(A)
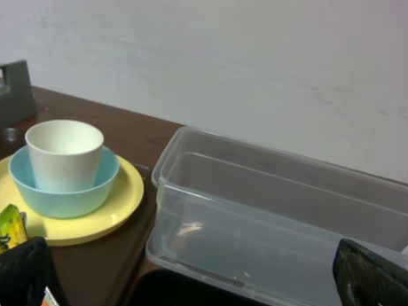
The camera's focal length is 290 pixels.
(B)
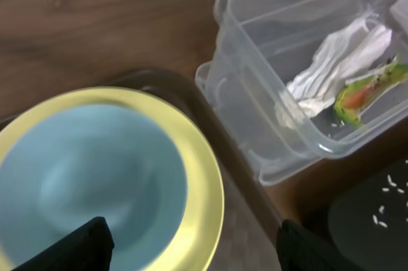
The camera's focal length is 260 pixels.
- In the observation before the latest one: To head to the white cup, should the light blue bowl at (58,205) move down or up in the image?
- Up.
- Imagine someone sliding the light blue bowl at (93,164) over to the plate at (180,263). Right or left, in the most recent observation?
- Right.
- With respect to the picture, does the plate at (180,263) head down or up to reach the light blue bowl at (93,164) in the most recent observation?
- Up.
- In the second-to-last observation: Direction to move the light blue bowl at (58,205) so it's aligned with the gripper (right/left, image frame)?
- Right.
